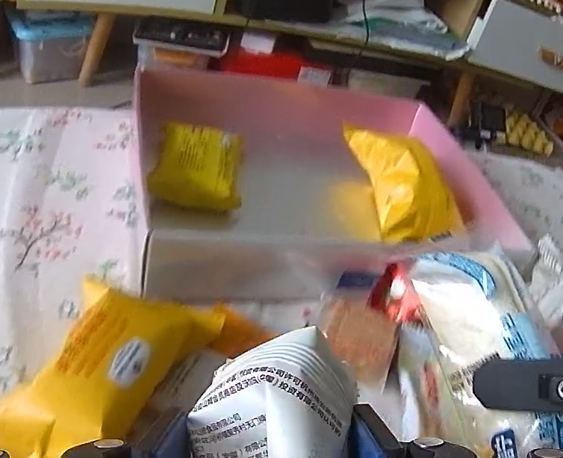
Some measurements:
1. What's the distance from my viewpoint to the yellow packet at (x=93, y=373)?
Looks like 203 mm.
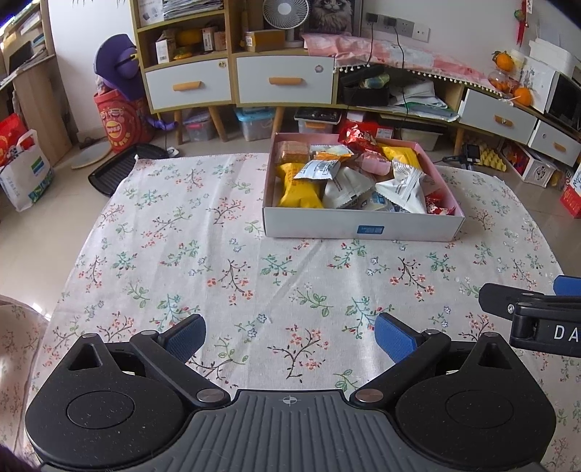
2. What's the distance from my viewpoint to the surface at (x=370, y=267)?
Looks like 294 mm.
